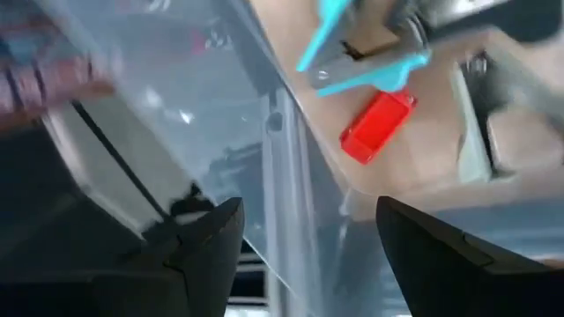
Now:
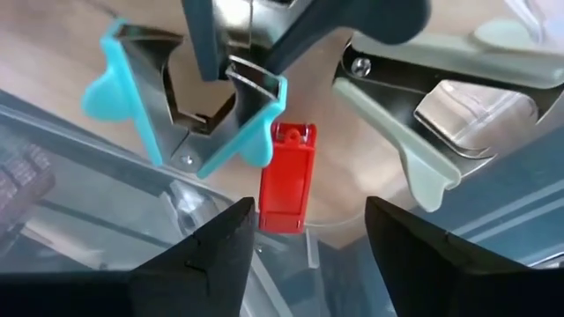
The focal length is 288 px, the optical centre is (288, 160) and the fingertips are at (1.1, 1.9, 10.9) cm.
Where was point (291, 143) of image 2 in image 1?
[401, 98]
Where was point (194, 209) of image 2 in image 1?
[288, 115]
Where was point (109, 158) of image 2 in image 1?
[255, 51]
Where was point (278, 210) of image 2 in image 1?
[362, 135]
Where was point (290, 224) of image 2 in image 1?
[362, 154]
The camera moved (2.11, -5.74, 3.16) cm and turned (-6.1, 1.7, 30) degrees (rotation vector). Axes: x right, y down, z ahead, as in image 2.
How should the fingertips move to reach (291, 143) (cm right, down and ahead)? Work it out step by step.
In image 1: (401, 98)
Lens distortion: small
With the camera's turn undone = (401, 98) rotated by (6.1, -1.7, -30) degrees = (341, 19)
Parallax in y = 19 - 143 = -124 px
Pixels from centre = 19 - 160 = -141 px
Depth = (focal length * move down - pixels from centre * move ahead) / parallax = (288 * (-5.74) - (-141) * 3.16) / (-124) = (-1653.12 - (-445.56)) / (-124) = -1207.56 / (-124) = 9.7 cm
Right of the camera = (x - centre x) * depth / focal length = (291 - 288) * 9.7 / 288 = 0.1 cm
Down from the camera = (y - centre y) * depth / focal length = (143 - 160) * 9.7 / 288 = -0.6 cm
Offset = (right, down, depth) - fingertips = (0.1, -0.6, 9.7) - (1.1, 1.9, 10.9) = (-1.0, -2.5, -1.2) cm
Between the fingers? no
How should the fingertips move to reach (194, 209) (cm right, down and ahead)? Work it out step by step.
In image 1: (288, 115)
Lens distortion: small
With the camera's turn undone = (288, 115) rotated by (6.1, -1.7, -30) degrees = (249, 93)
Parallax in y = 93 - 209 = -116 px
Pixels from centre = 93 - 160 = -67 px
Depth = (focal length * move down - pixels from centre * move ahead) / parallax = (288 * (-5.74) - (-67) * 3.16) / (-116) = (-1653.12 - (-211.72)) / (-116) = -1441.4 / (-116) = 12.4 cm
Right of the camera = (x - centre x) * depth / focal length = (194 - 288) * 12.4 / 288 = -4.0 cm
Down from the camera = (y - centre y) * depth / focal length = (209 - 160) * 12.4 / 288 = 2.1 cm
Offset = (right, down, depth) - fingertips = (-4.0, 2.1, 12.4) - (1.1, 1.9, 10.9) = (-5.1, 0.2, 1.5) cm
Between the fingers? no
